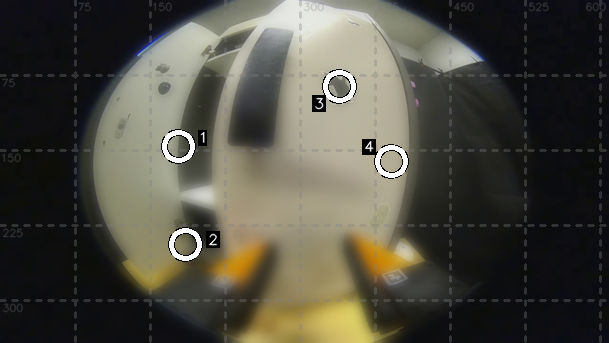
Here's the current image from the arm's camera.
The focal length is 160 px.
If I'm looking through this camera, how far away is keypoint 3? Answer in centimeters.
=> About 15.0 cm.
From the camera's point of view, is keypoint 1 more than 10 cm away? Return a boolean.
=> True
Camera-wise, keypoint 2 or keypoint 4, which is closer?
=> Closer: keypoint 4
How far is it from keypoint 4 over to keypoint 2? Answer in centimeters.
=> About 52.3 cm apart.
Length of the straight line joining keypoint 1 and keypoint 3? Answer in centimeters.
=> 39.3 cm
